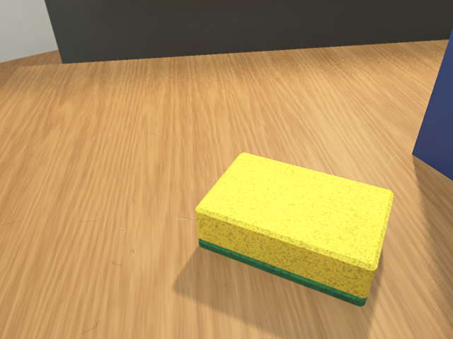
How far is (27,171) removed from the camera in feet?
0.935

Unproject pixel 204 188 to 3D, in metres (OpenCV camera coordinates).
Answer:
(-0.015, 0.013, 0.265)

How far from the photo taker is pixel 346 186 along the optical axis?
0.216 meters

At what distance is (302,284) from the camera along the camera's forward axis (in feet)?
0.650

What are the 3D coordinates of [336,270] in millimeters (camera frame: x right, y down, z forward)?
(52, 48, 181)

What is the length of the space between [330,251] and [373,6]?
2.006ft

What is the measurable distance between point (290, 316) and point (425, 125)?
176 mm

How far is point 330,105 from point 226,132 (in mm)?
107

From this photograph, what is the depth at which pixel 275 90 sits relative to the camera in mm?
388

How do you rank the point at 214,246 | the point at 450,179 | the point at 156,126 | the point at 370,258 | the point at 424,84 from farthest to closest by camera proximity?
the point at 424,84 > the point at 156,126 > the point at 450,179 > the point at 214,246 > the point at 370,258

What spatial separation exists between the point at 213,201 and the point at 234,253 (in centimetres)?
3.1

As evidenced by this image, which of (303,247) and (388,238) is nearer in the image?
(303,247)

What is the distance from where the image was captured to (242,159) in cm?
23.9

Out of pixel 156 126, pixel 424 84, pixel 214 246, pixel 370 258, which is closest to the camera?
pixel 370 258

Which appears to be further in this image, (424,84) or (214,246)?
(424,84)

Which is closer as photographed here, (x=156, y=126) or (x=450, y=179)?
(x=450, y=179)

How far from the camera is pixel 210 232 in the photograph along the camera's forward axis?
209mm

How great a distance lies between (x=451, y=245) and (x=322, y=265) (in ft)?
0.297

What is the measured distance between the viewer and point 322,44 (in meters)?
0.687

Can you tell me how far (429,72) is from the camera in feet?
1.364

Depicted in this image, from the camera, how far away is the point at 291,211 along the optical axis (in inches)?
7.88

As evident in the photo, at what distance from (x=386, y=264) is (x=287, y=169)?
75 millimetres

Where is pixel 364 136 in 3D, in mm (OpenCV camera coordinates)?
(113, -27, 314)
